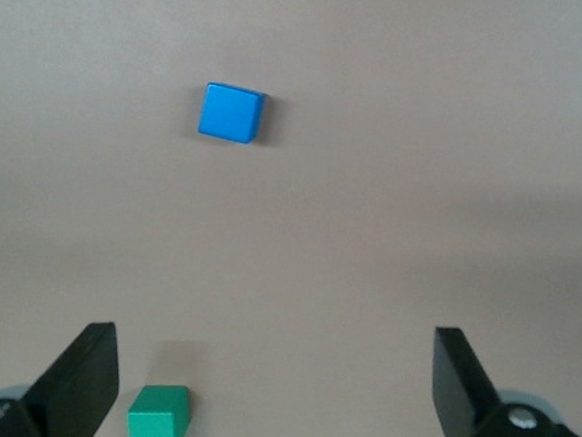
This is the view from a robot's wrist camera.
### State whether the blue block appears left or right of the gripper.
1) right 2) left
2) left

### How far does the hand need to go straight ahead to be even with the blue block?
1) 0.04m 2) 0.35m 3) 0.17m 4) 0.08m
2) 0.35m

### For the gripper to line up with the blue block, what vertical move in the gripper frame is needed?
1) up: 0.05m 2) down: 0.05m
1) up: 0.05m

